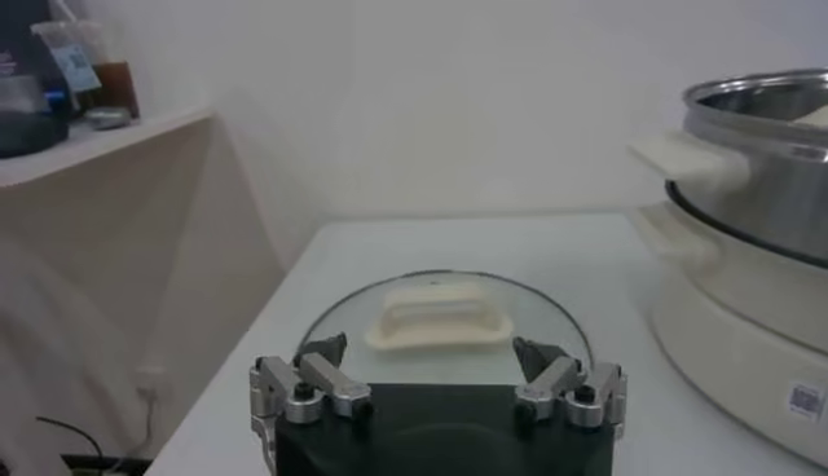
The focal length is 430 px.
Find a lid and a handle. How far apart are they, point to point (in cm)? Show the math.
Lid: at (430, 325), depth: about 39.4 cm
Handle: at (688, 161), depth: about 27.1 cm
Gap in the image plane: about 20.8 cm
Depth gap = 39.4 - 27.1 = 12.3 cm
Straight-line distance = sqrt(gap in the image plane^2 + depth gap^2) = sqrt(20.8^2 + 12.3^2) = 24.2 cm
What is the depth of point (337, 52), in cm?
61.1
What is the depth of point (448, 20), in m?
0.57
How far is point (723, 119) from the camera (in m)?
0.27
